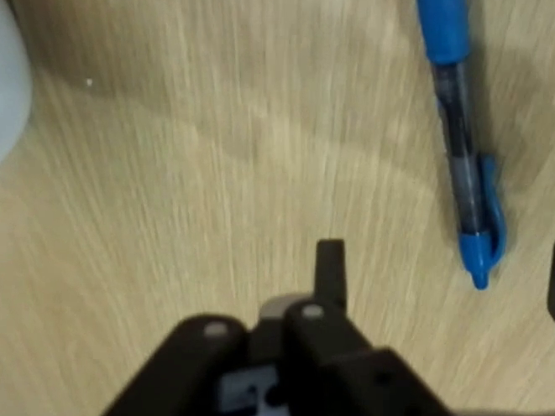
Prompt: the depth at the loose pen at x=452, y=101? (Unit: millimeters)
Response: 162 millimeters

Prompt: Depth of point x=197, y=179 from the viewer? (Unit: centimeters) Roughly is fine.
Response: 24 centimeters

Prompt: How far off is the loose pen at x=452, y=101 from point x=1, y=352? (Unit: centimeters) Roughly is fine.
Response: 43 centimeters

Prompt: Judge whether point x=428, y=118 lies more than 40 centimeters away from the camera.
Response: no

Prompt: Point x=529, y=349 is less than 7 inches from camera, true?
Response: no

